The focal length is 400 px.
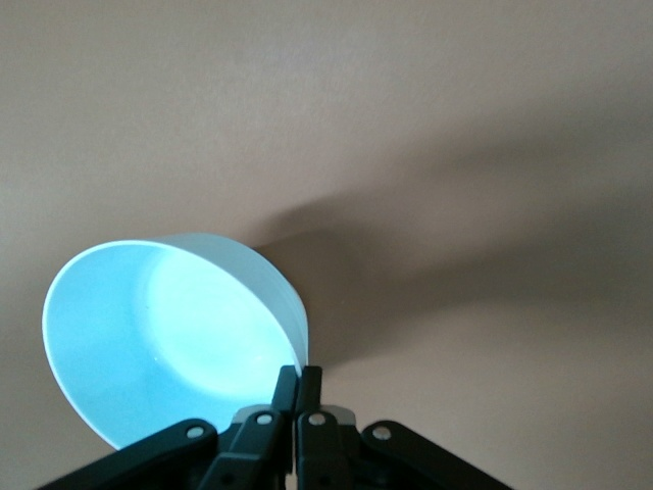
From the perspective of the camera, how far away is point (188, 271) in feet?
0.64

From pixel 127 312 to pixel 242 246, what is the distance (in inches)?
2.93

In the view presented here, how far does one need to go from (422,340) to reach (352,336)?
5.0cm

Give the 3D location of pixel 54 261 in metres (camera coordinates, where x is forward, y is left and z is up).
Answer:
(0.321, 0.225, -0.012)

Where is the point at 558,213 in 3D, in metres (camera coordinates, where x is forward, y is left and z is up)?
(0.233, -0.136, 0.019)

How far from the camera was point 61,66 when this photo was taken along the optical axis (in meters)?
0.27

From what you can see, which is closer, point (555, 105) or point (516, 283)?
point (555, 105)

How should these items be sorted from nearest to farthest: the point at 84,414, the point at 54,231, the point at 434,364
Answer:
1. the point at 84,414
2. the point at 434,364
3. the point at 54,231

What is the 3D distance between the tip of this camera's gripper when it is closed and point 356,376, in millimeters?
142

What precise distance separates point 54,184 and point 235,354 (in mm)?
211

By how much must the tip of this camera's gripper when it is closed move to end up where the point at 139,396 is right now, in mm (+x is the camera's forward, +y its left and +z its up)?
(29, 82, -14)

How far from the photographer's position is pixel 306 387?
5.51 inches

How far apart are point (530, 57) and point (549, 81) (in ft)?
0.06

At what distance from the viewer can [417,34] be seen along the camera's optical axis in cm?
21.8

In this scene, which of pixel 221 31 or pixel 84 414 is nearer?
pixel 84 414

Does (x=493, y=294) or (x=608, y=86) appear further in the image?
(x=493, y=294)

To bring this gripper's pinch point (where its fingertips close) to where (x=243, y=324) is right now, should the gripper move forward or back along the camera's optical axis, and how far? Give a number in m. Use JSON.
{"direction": "forward", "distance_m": 0.038}

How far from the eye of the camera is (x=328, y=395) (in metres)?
0.31

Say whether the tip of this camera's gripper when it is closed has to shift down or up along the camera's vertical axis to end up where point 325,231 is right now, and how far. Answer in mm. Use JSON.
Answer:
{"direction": "up", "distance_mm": 70}

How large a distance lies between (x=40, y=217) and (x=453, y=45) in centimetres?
32.4

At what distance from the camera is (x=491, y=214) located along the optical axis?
0.791 feet

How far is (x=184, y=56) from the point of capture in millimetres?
248

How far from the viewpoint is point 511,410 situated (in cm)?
28.0

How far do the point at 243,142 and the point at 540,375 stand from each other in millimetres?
254

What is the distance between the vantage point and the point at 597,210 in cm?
22.8

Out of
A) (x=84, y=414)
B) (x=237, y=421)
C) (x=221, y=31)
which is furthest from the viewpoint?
(x=221, y=31)

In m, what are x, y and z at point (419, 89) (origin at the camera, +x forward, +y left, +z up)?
(0.227, -0.052, 0.091)
